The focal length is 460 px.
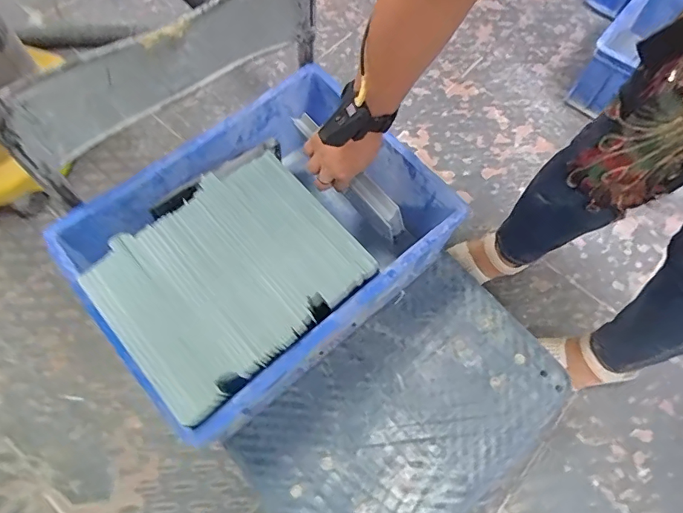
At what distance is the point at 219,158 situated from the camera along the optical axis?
72.2 centimetres

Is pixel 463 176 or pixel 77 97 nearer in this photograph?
pixel 77 97

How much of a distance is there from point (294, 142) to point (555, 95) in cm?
73.9

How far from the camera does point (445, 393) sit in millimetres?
716

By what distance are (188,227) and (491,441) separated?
0.531 m

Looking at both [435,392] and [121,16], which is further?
[121,16]

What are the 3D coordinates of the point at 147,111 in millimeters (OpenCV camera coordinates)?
(-266, -199, 637)

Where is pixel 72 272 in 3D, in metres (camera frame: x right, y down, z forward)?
(-0.347, 0.021, 0.600)

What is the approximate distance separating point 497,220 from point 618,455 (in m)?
0.500

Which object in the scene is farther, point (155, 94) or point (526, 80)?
point (526, 80)

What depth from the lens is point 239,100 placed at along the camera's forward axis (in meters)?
1.124

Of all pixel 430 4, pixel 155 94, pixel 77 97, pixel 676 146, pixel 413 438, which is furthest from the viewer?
pixel 413 438

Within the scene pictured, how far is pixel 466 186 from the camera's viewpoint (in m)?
1.051

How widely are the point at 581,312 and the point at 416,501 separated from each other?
52.2cm

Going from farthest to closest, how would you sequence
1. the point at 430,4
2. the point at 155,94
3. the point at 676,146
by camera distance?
the point at 155,94, the point at 676,146, the point at 430,4

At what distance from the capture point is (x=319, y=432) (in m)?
0.691

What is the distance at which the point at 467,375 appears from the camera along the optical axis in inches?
28.57

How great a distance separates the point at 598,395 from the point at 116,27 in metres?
1.432

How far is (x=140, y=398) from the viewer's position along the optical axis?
0.856 m

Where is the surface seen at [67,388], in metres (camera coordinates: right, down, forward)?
(-0.501, 0.241, 0.852)

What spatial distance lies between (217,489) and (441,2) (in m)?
0.779

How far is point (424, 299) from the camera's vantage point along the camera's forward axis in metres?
0.774

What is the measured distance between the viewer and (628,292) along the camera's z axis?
93.8 centimetres
